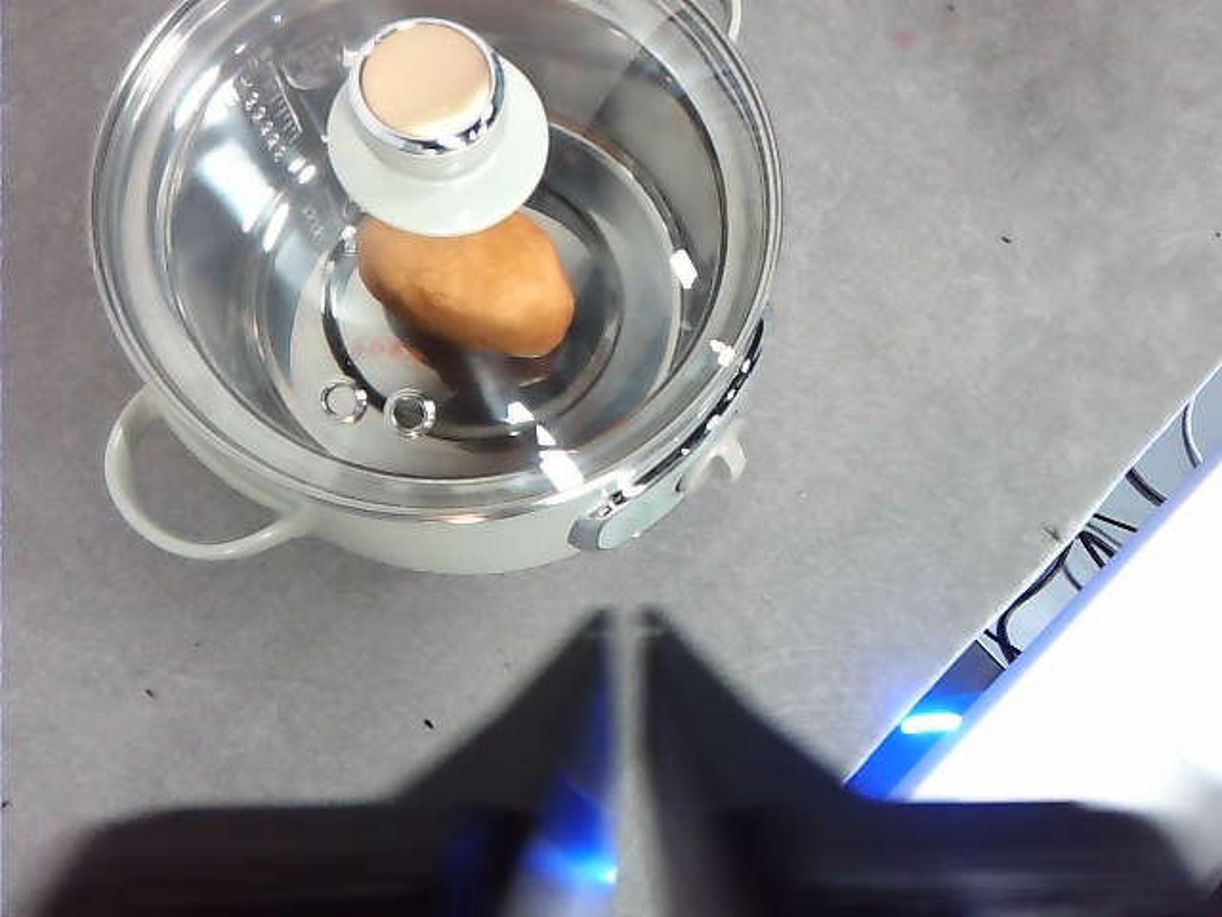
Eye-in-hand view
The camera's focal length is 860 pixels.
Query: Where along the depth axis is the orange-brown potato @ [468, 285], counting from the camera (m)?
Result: 0.343 meters
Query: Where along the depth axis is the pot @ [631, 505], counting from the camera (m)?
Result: 0.322 meters
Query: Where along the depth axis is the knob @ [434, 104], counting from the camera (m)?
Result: 0.254 meters
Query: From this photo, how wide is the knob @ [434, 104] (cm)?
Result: 6.4 centimeters
